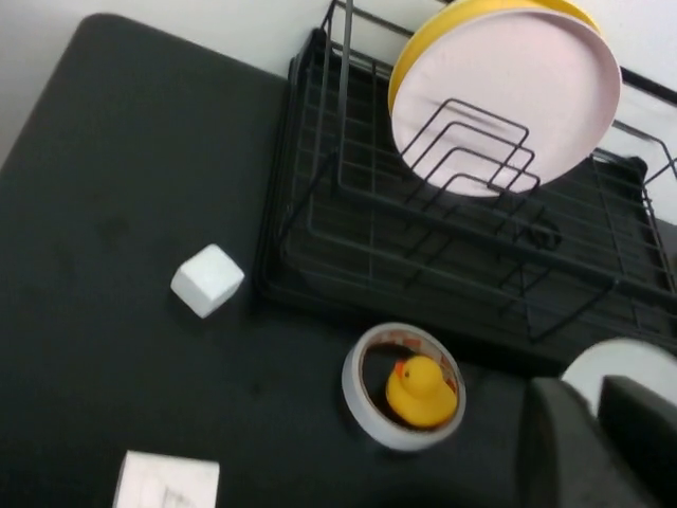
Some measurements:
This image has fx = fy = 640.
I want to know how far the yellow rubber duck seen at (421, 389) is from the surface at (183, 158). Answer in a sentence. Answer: The Euclidean distance from the yellow rubber duck seen at (421, 389) to the surface at (183, 158) measures 28.4 cm.
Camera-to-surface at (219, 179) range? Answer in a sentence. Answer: The camera sees the surface at (219, 179) at a depth of 55.9 cm.
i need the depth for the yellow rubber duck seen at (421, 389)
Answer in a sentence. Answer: In camera coordinates, the yellow rubber duck seen at (421, 389) has a depth of 46.2 cm.
